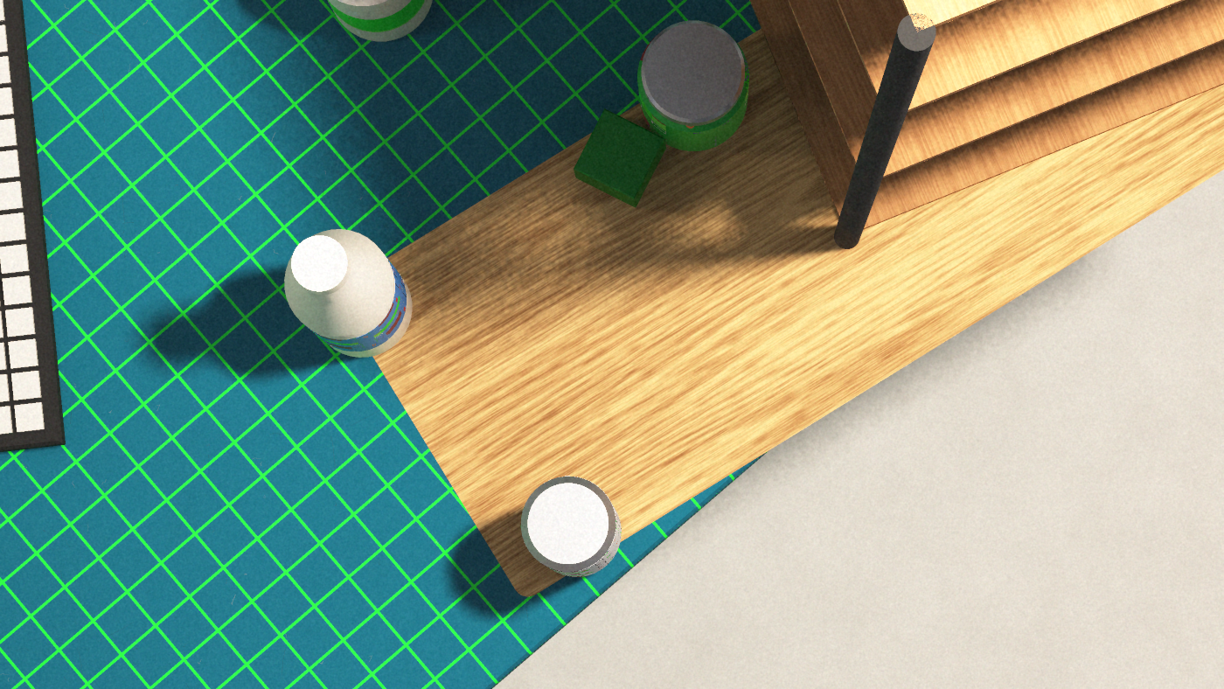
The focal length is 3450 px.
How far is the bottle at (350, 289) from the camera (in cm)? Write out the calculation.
Real size ≈ 5.8 cm
Endpoints: (311, 330), (384, 256)
Apparent size = √((384 - 311)² + (330 - 256)²) = 104 px
Depth = focal length × real size / apparent size = 3450 × 5.8 / 104 = 192.4 cm
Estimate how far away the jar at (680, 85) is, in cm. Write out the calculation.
Real size ≈ 6.2 cm
Endpoints: (638, 85), (747, 85)
Apparent size = 747 - 638 = 109 px
Depth = focal length × real size / apparent size = 3450 × 6.2 / 109 = 196.2 cm
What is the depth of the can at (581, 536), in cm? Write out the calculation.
Real size ≈ 5.9 cm
Endpoints: (535, 490), (608, 563)
Apparent size = √((608 - 535)² + (563 - 490)²) = 103 px
Depth = focal length × real size / apparent size = 3450 × 5.9 / 103 = 197.6 cm
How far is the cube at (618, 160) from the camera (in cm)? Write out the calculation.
Real size ≈ 4.4 cm
Endpoints: (603, 191), (636, 125)
Apparent size = √((636 - 603)² + (191 - 125)²) = 74 px
Depth = focal length × real size / apparent size = 3450 × 4.4 / 74 = 205.1 cm
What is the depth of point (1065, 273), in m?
2.99
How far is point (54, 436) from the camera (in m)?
2.04
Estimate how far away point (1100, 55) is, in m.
1.83
